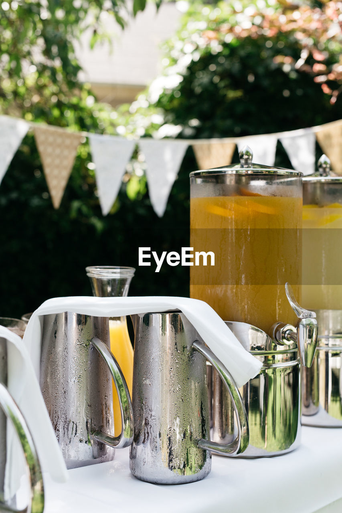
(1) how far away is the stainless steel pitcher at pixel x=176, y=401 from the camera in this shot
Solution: 120 cm
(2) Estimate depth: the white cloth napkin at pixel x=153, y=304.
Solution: 122 cm
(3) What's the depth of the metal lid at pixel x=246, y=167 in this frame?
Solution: 135 cm
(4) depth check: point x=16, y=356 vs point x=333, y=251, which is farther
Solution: point x=333, y=251
